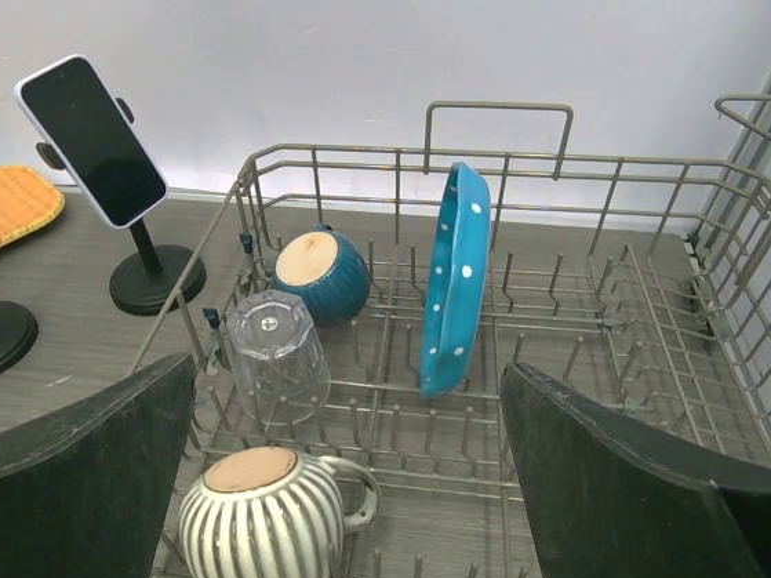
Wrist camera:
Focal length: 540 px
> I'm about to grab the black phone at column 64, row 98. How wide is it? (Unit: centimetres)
7.1 cm
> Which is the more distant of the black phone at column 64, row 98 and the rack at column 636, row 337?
the rack
